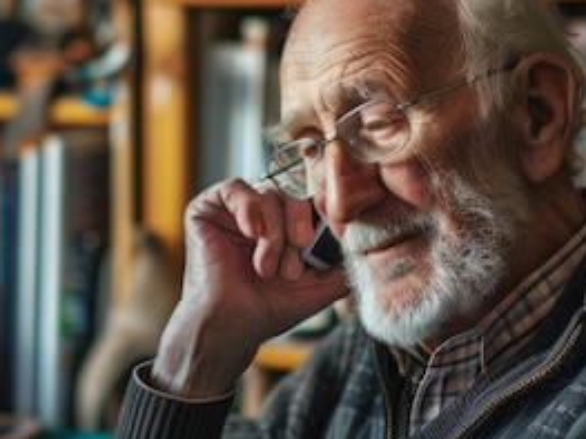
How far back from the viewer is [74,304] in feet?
7.52

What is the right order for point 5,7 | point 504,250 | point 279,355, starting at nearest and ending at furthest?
1. point 504,250
2. point 279,355
3. point 5,7

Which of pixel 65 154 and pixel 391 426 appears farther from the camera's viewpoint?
pixel 65 154

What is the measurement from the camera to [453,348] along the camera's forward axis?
1.52 m

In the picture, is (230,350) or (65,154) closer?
(230,350)

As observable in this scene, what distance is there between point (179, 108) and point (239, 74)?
99 millimetres

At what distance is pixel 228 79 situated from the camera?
7.43 feet

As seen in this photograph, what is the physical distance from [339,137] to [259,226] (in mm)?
143

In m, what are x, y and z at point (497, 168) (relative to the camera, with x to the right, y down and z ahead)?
(0.19, -0.05, 1.50)

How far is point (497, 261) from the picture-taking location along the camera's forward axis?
4.87ft

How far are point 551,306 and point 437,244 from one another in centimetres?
12

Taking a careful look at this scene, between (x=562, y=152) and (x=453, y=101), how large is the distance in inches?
4.9

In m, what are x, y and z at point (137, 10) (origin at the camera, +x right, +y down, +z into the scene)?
(-0.22, -0.30, 2.26)

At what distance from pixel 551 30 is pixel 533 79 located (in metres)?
0.06

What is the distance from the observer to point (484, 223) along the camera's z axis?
1488 mm

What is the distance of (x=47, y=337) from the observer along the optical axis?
2.28 m

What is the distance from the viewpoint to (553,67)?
1.53 m

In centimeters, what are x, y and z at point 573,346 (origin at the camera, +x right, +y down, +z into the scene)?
(25, 11, 140)

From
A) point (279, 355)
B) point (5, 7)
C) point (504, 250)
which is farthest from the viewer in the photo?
point (5, 7)

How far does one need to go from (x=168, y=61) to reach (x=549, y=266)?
90 cm

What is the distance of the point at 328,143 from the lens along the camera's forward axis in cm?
153

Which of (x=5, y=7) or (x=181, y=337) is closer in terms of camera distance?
(x=181, y=337)

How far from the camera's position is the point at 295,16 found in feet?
5.46
